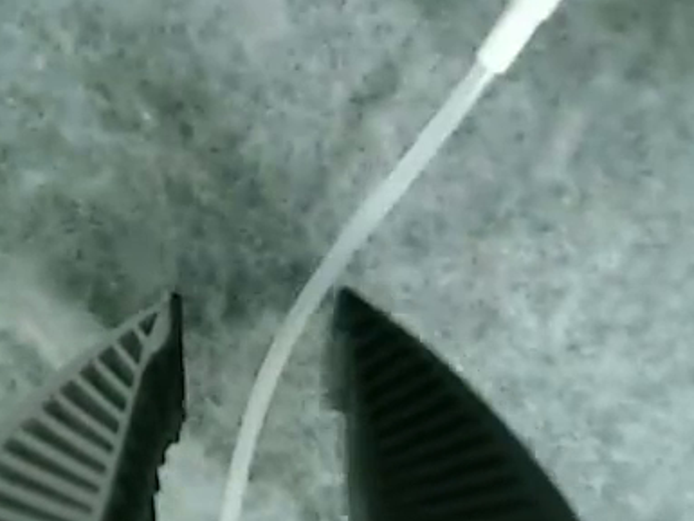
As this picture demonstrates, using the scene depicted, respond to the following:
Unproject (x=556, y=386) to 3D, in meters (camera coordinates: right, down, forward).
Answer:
(0.037, 0.022, 0.150)

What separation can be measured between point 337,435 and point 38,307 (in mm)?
59

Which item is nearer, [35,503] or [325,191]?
[35,503]

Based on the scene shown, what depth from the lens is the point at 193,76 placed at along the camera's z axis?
122mm

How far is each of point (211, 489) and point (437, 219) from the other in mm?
70

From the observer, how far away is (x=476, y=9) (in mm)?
119

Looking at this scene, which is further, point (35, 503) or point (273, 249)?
point (273, 249)

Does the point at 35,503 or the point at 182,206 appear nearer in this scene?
the point at 35,503

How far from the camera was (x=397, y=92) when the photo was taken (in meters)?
0.124

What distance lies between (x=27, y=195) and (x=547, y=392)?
0.316 ft

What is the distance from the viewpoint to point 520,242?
0.450 ft

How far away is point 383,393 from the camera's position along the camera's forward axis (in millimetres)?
109

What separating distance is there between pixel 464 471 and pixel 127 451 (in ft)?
0.132

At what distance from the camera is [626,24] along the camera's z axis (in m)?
0.122

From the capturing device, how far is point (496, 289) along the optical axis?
141 millimetres

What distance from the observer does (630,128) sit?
12.9 cm

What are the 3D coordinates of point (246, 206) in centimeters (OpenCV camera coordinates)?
(-1.7, -0.9, 13.2)

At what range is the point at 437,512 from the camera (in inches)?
3.53

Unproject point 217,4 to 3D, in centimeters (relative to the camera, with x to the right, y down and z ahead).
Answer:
(-1.9, -3.8, 11.7)

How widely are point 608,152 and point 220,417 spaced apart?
0.081 m
